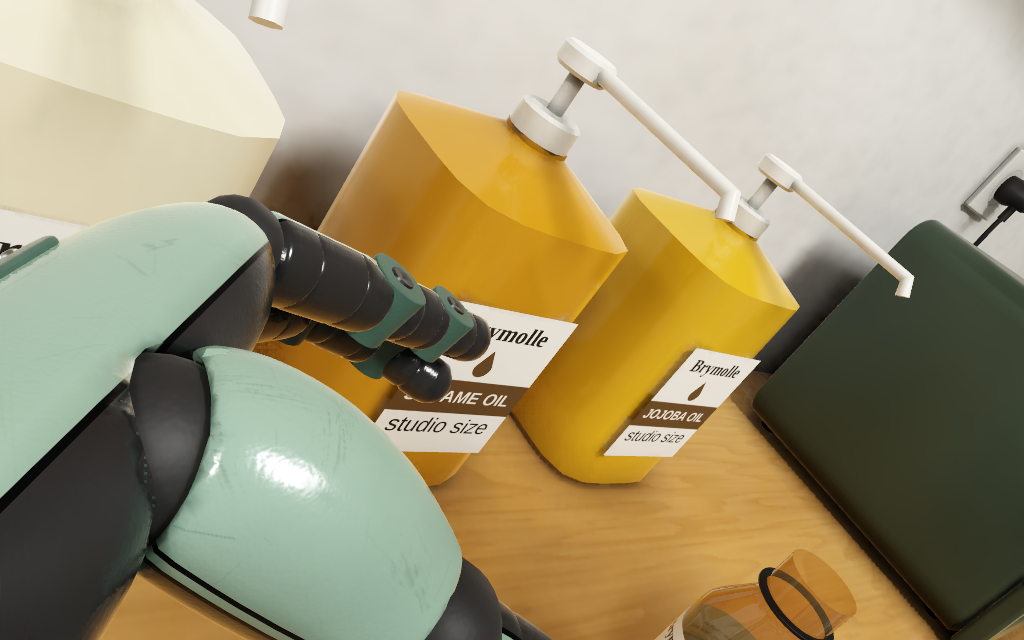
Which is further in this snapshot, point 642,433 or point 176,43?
point 642,433

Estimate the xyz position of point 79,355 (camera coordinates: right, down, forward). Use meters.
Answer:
(-0.037, 0.003, 0.069)

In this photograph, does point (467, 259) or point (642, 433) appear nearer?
point (467, 259)

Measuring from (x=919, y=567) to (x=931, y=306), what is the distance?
23.6 centimetres

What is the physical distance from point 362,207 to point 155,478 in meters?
0.332

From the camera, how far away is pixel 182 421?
73mm

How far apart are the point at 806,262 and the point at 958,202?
0.795 feet

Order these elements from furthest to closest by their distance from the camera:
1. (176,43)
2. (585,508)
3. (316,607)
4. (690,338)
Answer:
(585,508), (690,338), (176,43), (316,607)

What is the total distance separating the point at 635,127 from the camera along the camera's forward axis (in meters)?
0.608

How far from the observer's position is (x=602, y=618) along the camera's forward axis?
0.464 meters

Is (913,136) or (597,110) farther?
(913,136)

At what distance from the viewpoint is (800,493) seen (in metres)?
0.782

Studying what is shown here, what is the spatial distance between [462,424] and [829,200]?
1.811 ft

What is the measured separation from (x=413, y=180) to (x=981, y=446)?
58.6 centimetres

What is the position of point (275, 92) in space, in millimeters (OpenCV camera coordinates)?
(-132, -127, 449)

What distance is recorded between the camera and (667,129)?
0.341 m

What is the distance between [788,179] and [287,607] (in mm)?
491

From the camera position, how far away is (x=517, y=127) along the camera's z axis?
0.387 m

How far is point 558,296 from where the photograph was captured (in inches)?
15.59

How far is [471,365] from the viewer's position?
39.9 cm

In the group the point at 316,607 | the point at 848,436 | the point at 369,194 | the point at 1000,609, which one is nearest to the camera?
the point at 316,607

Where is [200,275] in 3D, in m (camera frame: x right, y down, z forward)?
(-0.035, -0.005, 0.090)

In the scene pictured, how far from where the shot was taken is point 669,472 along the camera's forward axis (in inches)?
25.87
